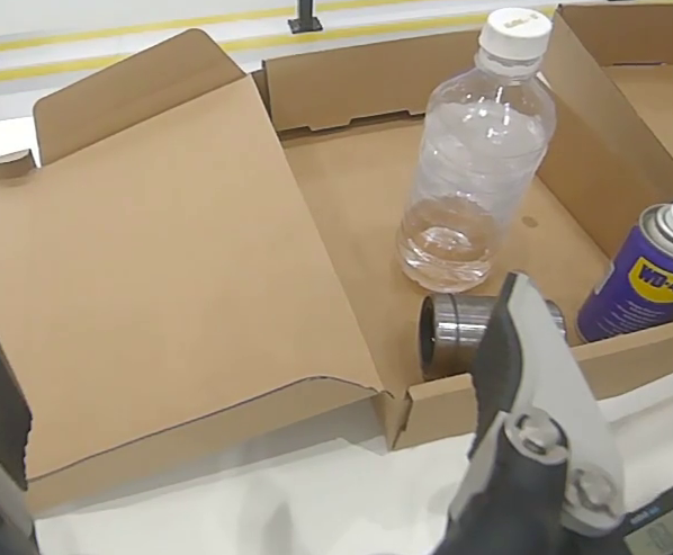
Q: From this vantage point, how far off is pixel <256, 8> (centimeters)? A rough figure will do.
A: From where the picture was taken, pixel <256, 8> is about 221 cm away.
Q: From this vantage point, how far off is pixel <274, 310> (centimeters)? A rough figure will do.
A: From where the picture was taken, pixel <274, 310> is about 30 cm away.
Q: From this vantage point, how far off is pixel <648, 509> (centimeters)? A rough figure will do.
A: From where the picture was taken, pixel <648, 509> is about 30 cm away.
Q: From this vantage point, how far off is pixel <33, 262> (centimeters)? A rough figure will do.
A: From where the picture was taken, pixel <33, 262> is about 36 cm away.
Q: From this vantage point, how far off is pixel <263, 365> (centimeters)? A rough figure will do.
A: From where the picture was taken, pixel <263, 365> is about 28 cm away.
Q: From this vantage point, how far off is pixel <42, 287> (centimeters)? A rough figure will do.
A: From where the picture was taken, pixel <42, 287> is about 34 cm away.
